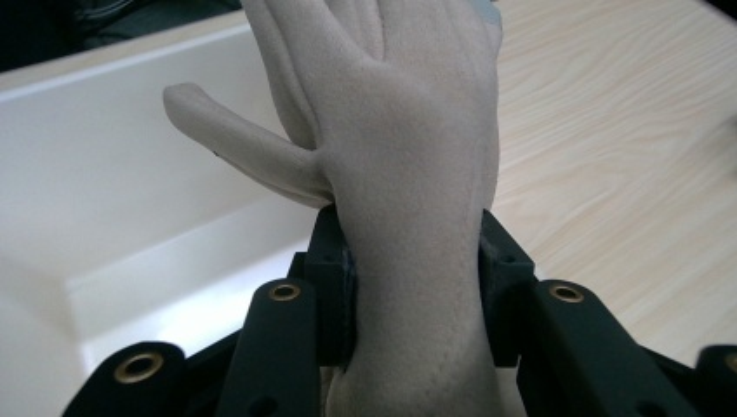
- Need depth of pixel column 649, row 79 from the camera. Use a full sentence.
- In camera coordinates, pixel column 649, row 79 has a depth of 415 millimeters.
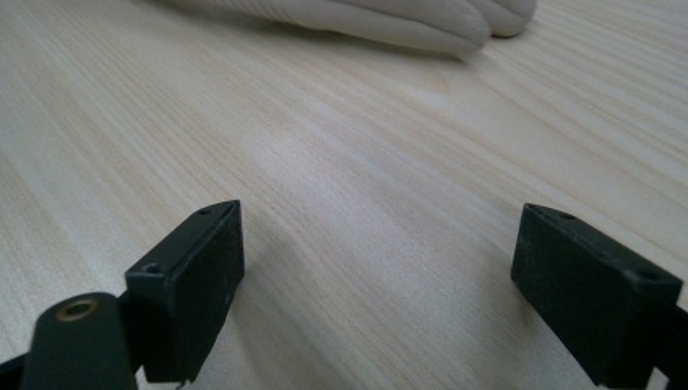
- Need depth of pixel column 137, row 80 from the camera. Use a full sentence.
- In camera coordinates, pixel column 137, row 80 has a depth of 145 millimeters.
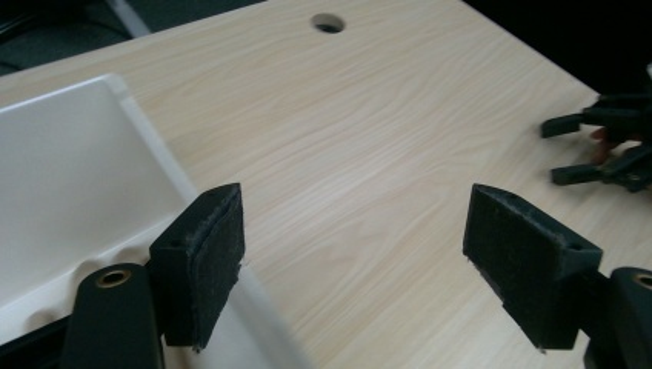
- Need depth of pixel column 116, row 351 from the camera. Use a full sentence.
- In camera coordinates, pixel column 116, row 351 has a depth of 48 millimeters.
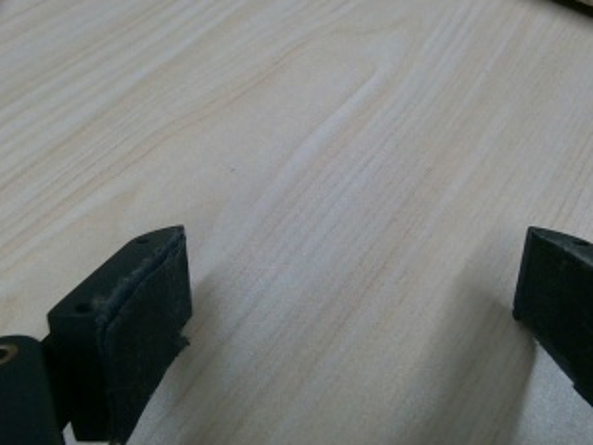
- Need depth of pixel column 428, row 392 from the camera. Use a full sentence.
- In camera coordinates, pixel column 428, row 392 has a depth of 94 millimeters.
